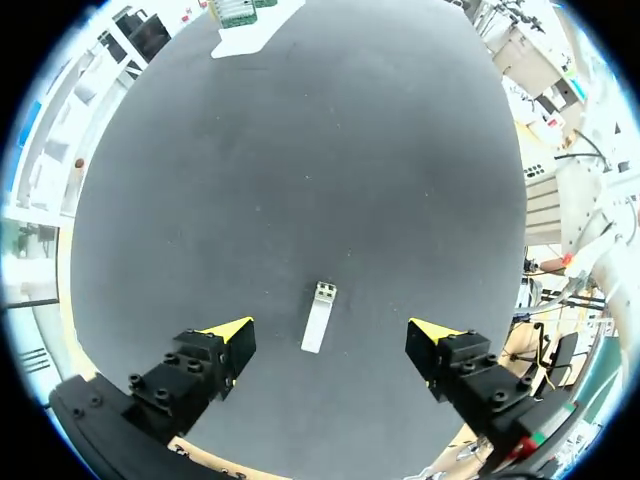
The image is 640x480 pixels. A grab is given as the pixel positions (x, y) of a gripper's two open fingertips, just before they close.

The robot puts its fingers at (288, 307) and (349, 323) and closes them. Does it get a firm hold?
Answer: Yes

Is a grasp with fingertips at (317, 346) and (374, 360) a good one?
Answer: No

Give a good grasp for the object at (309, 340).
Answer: [[295, 312], [341, 324]]

